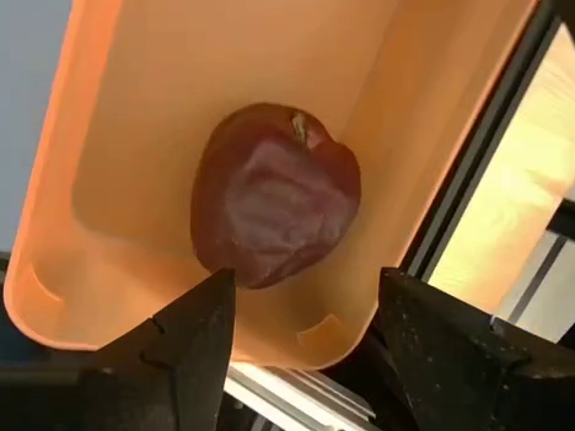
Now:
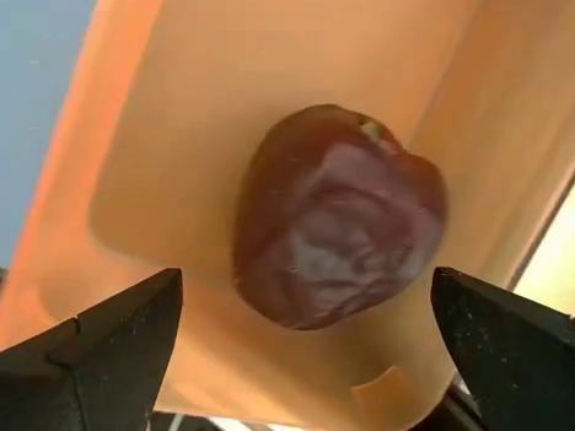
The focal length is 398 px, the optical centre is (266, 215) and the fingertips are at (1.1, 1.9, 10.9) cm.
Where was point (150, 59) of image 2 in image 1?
[111, 63]
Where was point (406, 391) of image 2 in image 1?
[339, 332]
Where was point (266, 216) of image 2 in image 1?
[212, 200]
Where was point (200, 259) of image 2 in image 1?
[165, 234]
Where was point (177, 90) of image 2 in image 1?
[137, 88]
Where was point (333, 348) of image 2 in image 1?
[281, 301]
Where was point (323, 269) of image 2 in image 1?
[260, 240]
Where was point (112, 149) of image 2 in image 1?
[83, 145]
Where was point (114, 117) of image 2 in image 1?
[84, 117]
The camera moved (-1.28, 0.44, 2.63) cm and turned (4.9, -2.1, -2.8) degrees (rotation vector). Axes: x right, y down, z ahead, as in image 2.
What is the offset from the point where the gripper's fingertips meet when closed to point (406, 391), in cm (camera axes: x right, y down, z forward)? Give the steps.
Match in image 1: (339, 332)
Lens distortion: small
Without the rotation = (339, 332) rotated by (-4.9, 2.1, 2.8) degrees = (350, 375)
Disparity in x = 350 - 406 = -56 px
Pixels from centre = 350 - 266 = 84 px
Depth = (focal length × move right - pixels from centre × move ahead) / disparity = (398 × (-1.28) - 84 × 2.63) / (-56) = (-509.44 - 220.92) / (-56) = -730.36 / (-56) = 13.0 cm
Right of the camera = (x - centre x) × depth / focal length = (406 - 266) × 13.0 / 398 = 4.6 cm
Down from the camera = (y - centre y) × depth / focal length = (391 - 215) × 13.0 / 398 = 5.7 cm
From the fingertips = (right, down, depth) - fingertips = (4.6, 5.7, 13.0) - (1.1, 1.9, 10.9) = (3.5, 3.8, 2.1) cm
Between the fingers? no
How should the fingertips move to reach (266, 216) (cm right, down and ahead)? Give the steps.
Match in image 1: (212, 200)
Lens distortion: small
Without the rotation = (212, 200) rotated by (-4.9, 2.1, 2.8) degrees = (227, 232)
Disparity in x = 227 - 266 = -39 px
Pixels from centre = 227 - 266 = -39 px
Depth = (focal length × move right - pixels from centre × move ahead) / disparity = (398 × (-1.28) - (-39) × 2.63) / (-39) = (-509.44 - (-102.57)) / (-39) = -406.87 / (-39) = 10.4 cm
Right of the camera = (x - centre x) × depth / focal length = (266 - 266) × 10.4 / 398 = 0.0 cm
Down from the camera = (y - centre y) × depth / focal length = (216 - 215) × 10.4 / 398 = 0.0 cm
From the fingertips = (right, down, depth) - fingertips = (0.0, 0.0, 10.4) - (1.1, 1.9, 10.9) = (-1.1, -1.9, -0.5) cm
Between the fingers? no
